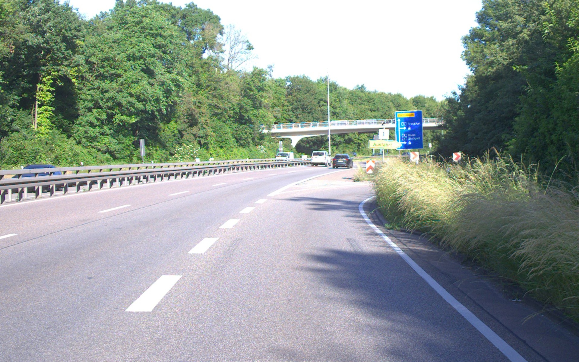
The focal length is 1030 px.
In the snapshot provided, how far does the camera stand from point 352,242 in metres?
18.2

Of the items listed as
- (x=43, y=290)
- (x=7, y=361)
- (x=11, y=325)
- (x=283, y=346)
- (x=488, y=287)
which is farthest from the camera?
(x=488, y=287)

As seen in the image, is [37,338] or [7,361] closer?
[7,361]

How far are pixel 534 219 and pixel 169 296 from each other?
165 inches

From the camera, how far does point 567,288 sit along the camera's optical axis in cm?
999

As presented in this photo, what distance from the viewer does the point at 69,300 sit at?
10.9m

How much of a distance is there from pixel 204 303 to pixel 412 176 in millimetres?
11335

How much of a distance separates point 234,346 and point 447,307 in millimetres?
3054

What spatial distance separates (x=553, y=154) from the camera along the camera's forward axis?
91.6ft

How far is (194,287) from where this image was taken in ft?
38.9

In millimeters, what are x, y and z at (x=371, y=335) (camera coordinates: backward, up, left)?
(-8876, -1351, -725)

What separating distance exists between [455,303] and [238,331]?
9.26 feet

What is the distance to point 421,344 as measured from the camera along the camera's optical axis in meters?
8.43

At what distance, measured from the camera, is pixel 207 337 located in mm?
8702

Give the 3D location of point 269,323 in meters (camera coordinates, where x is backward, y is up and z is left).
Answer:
(-9.38, -1.32, 0.17)

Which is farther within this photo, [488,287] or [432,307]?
[488,287]

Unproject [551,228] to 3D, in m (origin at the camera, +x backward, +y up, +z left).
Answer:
(-8.76, -0.43, -2.24)

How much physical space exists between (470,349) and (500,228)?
316cm

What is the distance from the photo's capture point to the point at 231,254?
624 inches

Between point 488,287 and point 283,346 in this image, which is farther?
point 488,287

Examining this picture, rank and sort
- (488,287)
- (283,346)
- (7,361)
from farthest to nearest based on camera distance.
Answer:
(488,287)
(283,346)
(7,361)

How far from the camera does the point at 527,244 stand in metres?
9.62

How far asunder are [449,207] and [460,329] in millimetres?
6287
